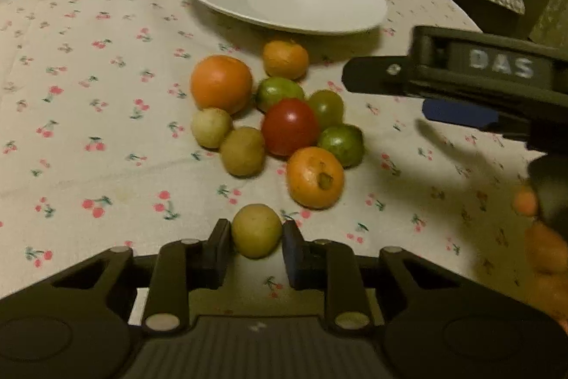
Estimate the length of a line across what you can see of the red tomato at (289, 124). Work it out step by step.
Real size ≈ 3.4 cm
Edge pixels: (263, 137), (314, 114)
Size in the image = √((314 − 263)² + (137 − 114)²) = 56 px
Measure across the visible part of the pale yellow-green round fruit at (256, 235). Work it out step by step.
Real size ≈ 2.8 cm
Edge pixels: (256, 203), (256, 258)
Size in the image = 258 − 203 = 55 px
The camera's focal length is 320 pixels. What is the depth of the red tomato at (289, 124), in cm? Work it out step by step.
Distance = focal length × real size / size in the image = 320 × 3.4 / 56 = 19.4 cm
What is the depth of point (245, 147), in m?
0.180
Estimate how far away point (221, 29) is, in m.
0.279
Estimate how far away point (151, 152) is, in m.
0.193
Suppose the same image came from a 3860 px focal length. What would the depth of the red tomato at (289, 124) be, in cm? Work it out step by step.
Distance = focal length × real size / size in the image = 3860 × 3.4 / 56 = 234.4 cm
